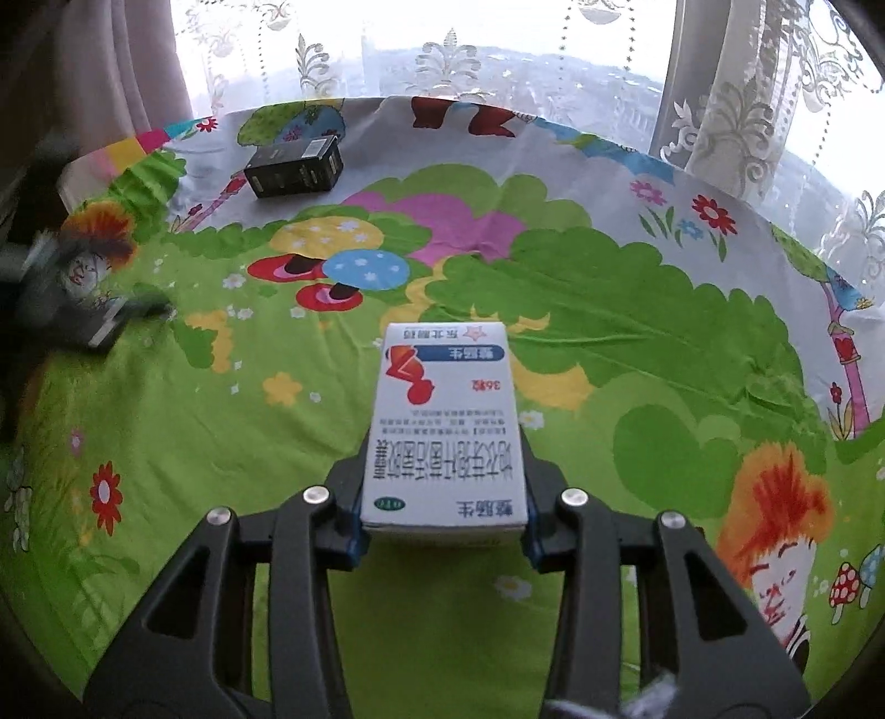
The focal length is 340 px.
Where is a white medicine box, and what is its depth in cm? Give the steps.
Location: (443, 421)
Edge pixels: (369, 430), (519, 427)
Apparent size = sqrt((519 - 369)^2 + (430 - 427)^2) = 150 px
Physical size: about 4.2 cm
Distance = focal length * physical size / apparent size = 340 * 4.2 / 150 = 9.5 cm
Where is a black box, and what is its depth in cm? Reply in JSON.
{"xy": [293, 166], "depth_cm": 24.0}
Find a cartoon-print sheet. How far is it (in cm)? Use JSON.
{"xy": [581, 310], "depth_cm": 17.0}
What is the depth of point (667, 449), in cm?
12.0
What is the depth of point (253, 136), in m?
0.309
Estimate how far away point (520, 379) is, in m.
0.145
